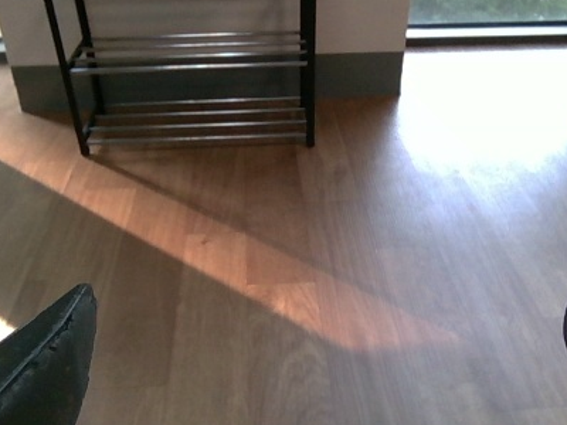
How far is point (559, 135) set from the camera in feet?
3.975

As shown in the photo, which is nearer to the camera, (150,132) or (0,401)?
(0,401)

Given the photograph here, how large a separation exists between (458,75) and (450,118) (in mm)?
262

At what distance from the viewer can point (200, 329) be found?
2.531 feet

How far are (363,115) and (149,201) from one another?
0.548 meters

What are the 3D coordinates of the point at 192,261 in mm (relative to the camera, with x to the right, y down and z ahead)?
(-141, 74, 878)

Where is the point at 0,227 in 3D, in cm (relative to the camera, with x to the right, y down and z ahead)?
(-47.1, 2.4, 94.0)

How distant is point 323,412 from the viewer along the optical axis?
67.4cm

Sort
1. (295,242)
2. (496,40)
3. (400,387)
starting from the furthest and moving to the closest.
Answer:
(496,40) → (295,242) → (400,387)

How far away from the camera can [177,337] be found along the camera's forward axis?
0.761 m

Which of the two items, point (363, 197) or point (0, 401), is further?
point (363, 197)

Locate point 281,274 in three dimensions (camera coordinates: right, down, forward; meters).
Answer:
(-0.003, 0.091, 0.855)

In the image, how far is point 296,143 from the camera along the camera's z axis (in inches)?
46.52

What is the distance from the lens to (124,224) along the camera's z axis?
0.949 m

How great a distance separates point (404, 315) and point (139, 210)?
0.482 metres

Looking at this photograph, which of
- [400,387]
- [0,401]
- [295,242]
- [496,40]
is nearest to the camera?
[0,401]

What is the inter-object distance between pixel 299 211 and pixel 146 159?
349mm

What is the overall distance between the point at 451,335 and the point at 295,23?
0.790 metres

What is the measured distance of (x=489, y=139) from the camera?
1.193m

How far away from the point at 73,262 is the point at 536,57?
1376mm

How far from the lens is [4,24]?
1.226 meters

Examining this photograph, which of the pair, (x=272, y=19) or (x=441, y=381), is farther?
(x=272, y=19)

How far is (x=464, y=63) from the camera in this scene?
5.080ft
